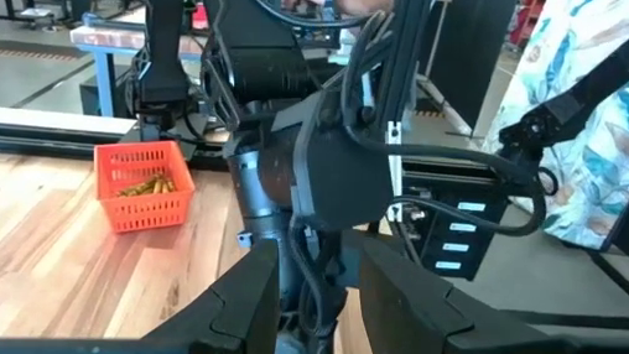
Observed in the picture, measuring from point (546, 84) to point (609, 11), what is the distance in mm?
491

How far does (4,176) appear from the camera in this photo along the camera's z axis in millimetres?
546

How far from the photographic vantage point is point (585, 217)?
213.5 centimetres

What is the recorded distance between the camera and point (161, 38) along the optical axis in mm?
507

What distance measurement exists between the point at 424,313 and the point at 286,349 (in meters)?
0.184

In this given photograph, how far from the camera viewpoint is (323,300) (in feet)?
0.910

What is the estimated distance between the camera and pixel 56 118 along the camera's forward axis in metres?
0.734

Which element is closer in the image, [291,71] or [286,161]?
[286,161]

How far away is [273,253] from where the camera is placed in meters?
0.092

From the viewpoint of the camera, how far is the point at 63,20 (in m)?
4.970

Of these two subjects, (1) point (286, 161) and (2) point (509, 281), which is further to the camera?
(2) point (509, 281)

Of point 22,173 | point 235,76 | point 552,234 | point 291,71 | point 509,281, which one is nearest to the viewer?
point 235,76

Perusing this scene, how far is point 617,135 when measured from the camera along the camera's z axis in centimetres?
194.6

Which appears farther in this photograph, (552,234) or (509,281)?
(552,234)

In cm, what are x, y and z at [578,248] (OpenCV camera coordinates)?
(142.0, 38.6, 224.2)

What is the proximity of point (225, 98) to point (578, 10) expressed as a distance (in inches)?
101.83

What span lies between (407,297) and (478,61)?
150.00 inches

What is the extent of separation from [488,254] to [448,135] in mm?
1573

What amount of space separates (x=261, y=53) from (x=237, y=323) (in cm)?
25.8

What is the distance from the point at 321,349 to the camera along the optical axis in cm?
28.9

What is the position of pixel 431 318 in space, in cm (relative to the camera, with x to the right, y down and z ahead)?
(1.9, 2.3, 6.5)

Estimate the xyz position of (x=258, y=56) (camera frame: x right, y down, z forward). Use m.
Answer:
(-0.041, -0.087, 0.288)

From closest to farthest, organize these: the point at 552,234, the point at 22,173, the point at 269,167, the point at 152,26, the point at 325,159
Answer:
the point at 325,159 → the point at 269,167 → the point at 152,26 → the point at 22,173 → the point at 552,234
